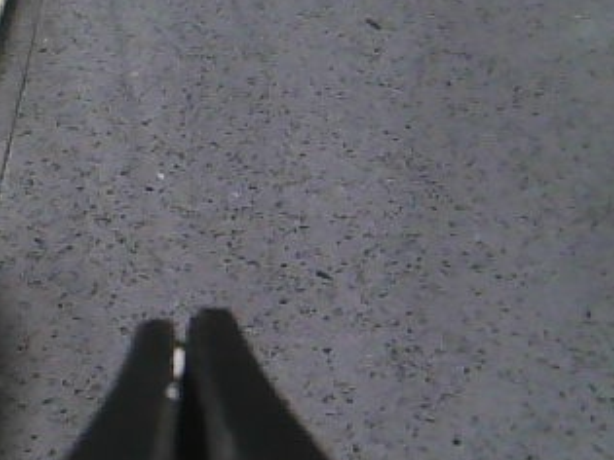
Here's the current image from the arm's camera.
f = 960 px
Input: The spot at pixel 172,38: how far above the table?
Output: about 0.0 inches
